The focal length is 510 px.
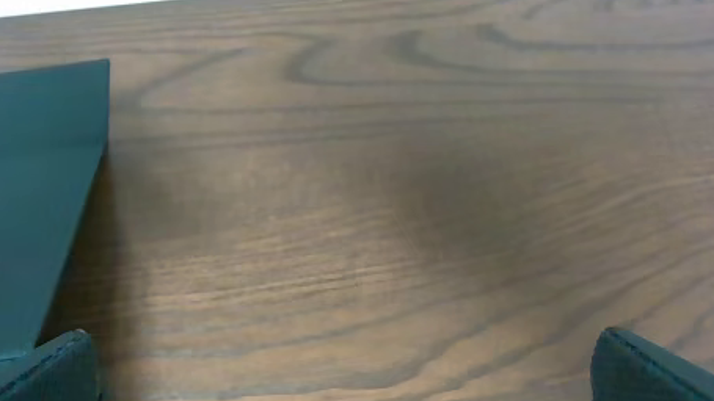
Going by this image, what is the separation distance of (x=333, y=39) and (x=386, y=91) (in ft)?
0.222

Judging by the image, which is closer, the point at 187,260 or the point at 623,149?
the point at 187,260

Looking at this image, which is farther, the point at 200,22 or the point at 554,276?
the point at 200,22

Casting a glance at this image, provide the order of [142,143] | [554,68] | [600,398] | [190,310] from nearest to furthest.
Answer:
[600,398] < [190,310] < [142,143] < [554,68]

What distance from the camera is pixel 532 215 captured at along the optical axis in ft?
1.205

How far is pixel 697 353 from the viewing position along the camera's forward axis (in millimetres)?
334

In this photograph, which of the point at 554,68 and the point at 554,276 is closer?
the point at 554,276

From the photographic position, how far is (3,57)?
0.401 metres

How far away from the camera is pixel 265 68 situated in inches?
16.07

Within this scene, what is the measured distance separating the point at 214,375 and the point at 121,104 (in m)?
0.220

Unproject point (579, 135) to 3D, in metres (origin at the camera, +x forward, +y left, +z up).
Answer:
(0.396, -0.171, 0.050)

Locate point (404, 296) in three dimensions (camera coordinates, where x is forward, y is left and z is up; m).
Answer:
(0.339, -0.031, -0.063)

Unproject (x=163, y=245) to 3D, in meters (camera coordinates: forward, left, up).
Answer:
(0.345, 0.133, -0.031)

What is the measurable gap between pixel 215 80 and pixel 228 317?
18.9cm

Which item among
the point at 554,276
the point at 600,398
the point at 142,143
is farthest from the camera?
the point at 142,143

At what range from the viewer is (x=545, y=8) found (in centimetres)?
44.6

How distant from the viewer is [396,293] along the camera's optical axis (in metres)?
0.340

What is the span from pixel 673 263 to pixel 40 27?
0.525m

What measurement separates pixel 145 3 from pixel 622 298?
0.439m

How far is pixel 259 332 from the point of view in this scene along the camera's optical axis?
0.325 metres

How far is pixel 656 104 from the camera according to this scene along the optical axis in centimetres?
41.1

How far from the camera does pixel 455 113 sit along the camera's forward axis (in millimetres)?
399

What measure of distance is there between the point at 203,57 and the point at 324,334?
243 millimetres
